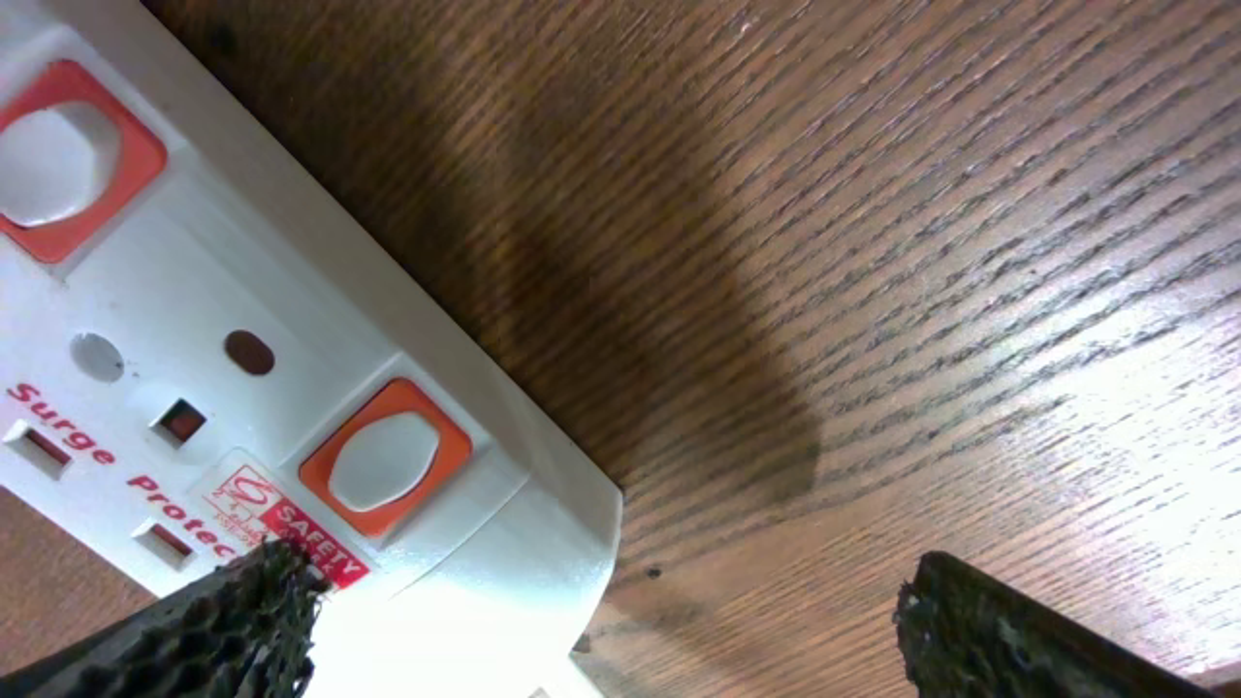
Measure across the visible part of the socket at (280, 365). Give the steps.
Real size ≈ 6.7 cm
Edges: (94, 550), (390, 258)
Size in the image = √((390 - 94)² + (550 - 258)²) = 416 px
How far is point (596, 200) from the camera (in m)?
0.097
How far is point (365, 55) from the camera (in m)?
0.091
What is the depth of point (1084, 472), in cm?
11.0
